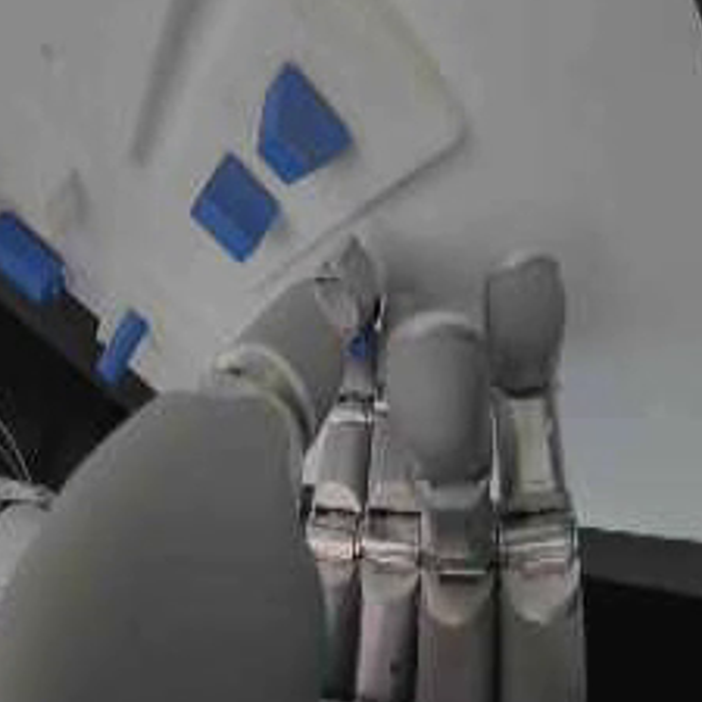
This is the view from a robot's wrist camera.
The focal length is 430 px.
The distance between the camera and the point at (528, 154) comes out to 94 mm.
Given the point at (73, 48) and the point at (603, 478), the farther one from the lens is the point at (603, 478).
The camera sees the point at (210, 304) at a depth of 204 mm.
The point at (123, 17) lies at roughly 95 mm from the camera.
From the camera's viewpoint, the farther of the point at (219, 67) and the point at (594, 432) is the point at (594, 432).
